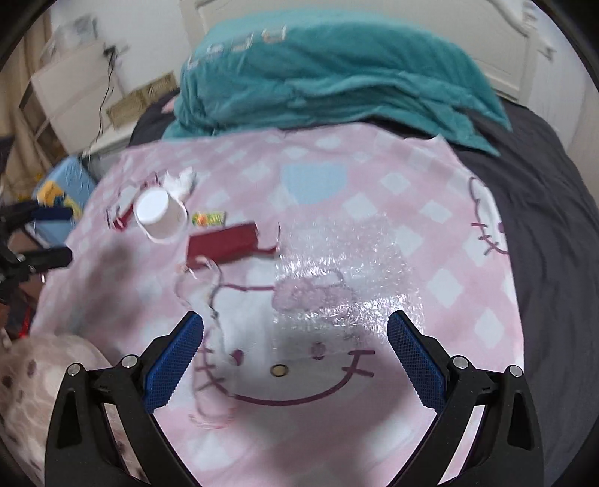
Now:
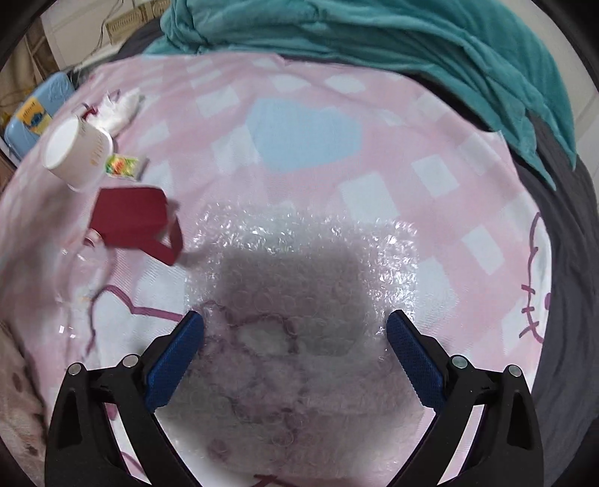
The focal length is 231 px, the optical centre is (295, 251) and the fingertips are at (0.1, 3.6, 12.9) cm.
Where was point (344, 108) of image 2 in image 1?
[333, 160]
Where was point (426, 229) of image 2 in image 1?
[396, 212]
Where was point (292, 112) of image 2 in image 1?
[305, 171]
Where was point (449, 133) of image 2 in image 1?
[399, 153]
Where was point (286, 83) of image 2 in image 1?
[294, 153]
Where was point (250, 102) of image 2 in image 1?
[278, 169]
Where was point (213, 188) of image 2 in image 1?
[277, 219]
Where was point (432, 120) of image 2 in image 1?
[387, 148]
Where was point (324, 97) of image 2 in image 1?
[320, 156]
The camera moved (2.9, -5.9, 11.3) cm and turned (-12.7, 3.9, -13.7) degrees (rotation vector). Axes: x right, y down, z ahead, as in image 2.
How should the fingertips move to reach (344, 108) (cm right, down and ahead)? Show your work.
Same point in image 1: (333, 160)
Lens distortion: too large to triangulate
Estimated depth: about 16.5 cm
Right of the camera: about 4.1 cm
Down from the camera: about -12.0 cm
Offset = (right, down, depth) - fingertips = (4.1, -12.0, 16.5) - (0.1, 3.6, 12.9) = (4.0, -15.6, 3.6) cm
Between the fingers? no
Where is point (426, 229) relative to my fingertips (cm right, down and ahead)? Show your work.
Same point in image 1: (396, 212)
Lens distortion: large, but it mostly cancels out here
Without the rotation = (396, 212) rotated by (12.7, -3.9, 13.7) degrees = (395, 183)
Parallax in y = 183 - 229 = -46 px
Pixels from centre = 183 - 251 = -68 px
Depth = (focal length * move down - pixels from centre * move ahead) / parallax = (231 * (-5.9) - (-68) * 11.3) / (-46) = (-1362.9 - (-768.4)) / (-46) = -594.5 / (-46) = 12.9 cm
Right of the camera: about 8.3 cm
Down from the camera: about -1.3 cm
Offset = (right, down, depth) - fingertips = (8.3, -1.3, 12.9) - (0.1, 3.6, 12.9) = (8.2, -4.9, 0.0) cm
Between the fingers? no
